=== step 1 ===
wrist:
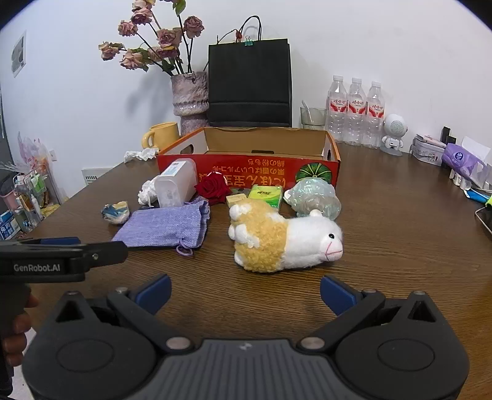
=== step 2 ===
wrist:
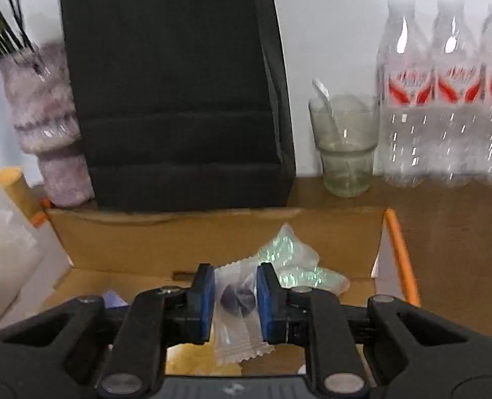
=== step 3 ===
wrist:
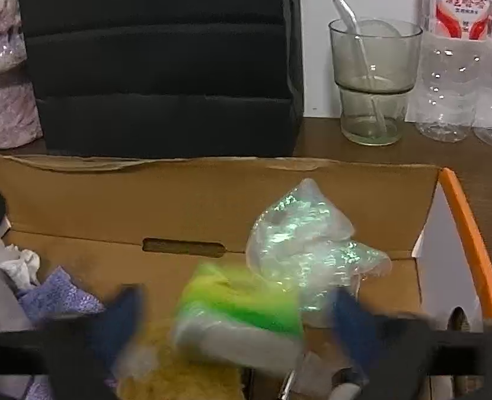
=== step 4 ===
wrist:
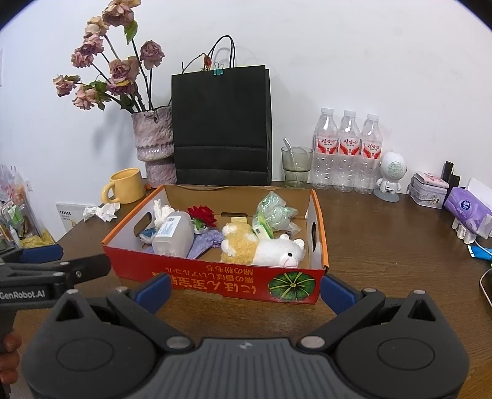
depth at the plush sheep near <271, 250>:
32.3cm.
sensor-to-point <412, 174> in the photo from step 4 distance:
56.6cm.
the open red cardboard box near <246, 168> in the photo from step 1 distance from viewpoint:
37.4cm.
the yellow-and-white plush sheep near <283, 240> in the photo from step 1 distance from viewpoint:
22.3cm.
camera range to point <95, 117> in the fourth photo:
69.0cm.
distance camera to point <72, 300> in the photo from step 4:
6.5cm.
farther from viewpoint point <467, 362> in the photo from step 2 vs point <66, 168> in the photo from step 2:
Point <66, 168> in the photo from step 2.
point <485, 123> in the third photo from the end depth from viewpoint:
38.3cm.
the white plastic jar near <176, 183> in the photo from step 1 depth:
33.0cm.
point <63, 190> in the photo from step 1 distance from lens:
134.3cm.
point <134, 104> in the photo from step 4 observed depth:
52.6cm.
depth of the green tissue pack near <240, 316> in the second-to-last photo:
13.4cm.
